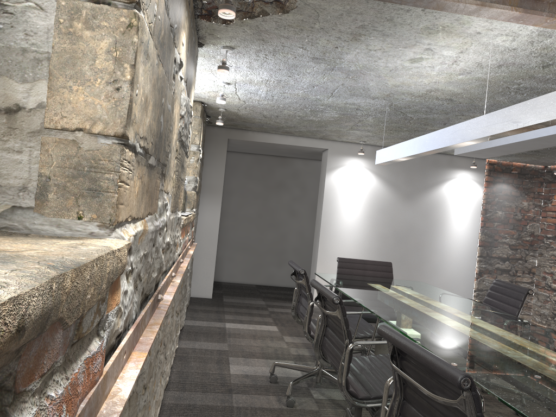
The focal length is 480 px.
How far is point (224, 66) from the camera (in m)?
2.95
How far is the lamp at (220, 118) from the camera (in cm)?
488.7
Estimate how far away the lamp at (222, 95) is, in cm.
385.3
